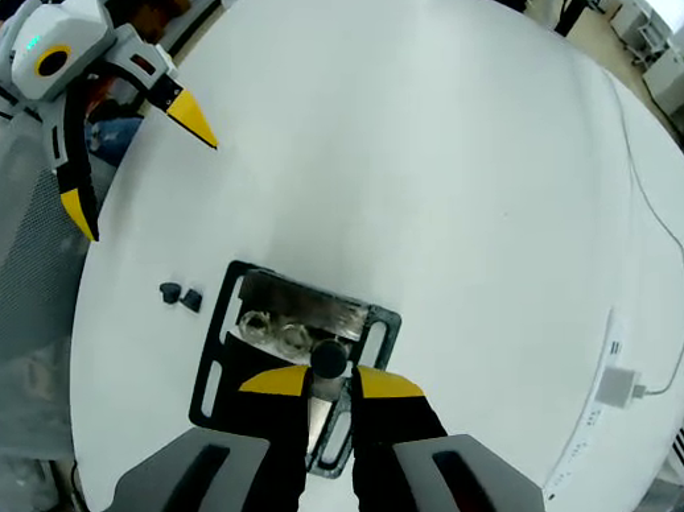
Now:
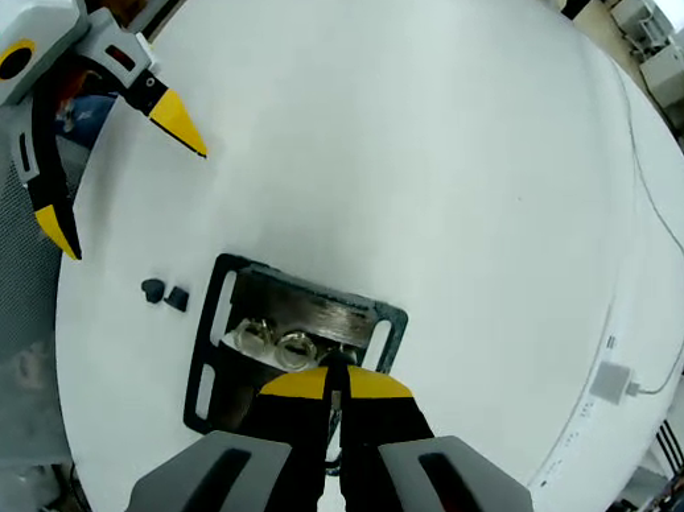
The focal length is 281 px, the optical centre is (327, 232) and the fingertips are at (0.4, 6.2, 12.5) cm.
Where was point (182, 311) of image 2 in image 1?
[196, 312]
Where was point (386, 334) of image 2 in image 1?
[382, 335]
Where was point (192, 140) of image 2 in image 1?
[203, 132]
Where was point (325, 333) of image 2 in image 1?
[322, 325]
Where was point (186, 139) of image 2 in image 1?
[198, 131]
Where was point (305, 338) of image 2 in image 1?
[303, 330]
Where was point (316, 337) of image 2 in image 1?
[313, 329]
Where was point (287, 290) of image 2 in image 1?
[289, 288]
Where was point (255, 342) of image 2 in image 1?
[256, 333]
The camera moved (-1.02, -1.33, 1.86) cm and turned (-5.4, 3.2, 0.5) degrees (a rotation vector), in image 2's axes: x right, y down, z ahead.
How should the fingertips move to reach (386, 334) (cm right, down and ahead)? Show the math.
Same point in image 1: (382, 335)
Lens distortion: small
Without the rotation = (382, 335) rotated by (5.4, -3.2, -0.5) degrees = (365, 305)
Disparity in y = 305 - 334 = -29 px
Pixels from centre = 305 - 232 = 73 px
Depth = (focal length * move down - pixels from centre * move ahead) / disparity = (281 * (-1.33) - 73 * 1.86) / (-29) = (-373.73 - 135.78) / (-29) = -509.51 / (-29) = 17.6 cm
Right of the camera ≈ 3.9 cm
Down from the camera ≈ 6.8 cm
From the fingertips = (right, down, depth) - fingertips = (3.9, 6.8, 17.6) - (0.4, 6.2, 12.5) = (3.5, 0.6, 5.1) cm
Is that point where the fingertips would close? no
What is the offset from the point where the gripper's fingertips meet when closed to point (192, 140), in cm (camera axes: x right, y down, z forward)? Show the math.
Same point in image 1: (203, 132)
Lens distortion: too large to triangulate
Depth by eye ≈ 14.7 cm
Right of the camera ≈ -8.0 cm
Down from the camera ≈ -5.5 cm
From the fingertips = (right, down, depth) - fingertips = (-8.0, -5.5, 14.7) - (0.4, 6.2, 12.5) = (-8.4, -11.7, 2.2) cm
Is that point where the fingertips would close? no
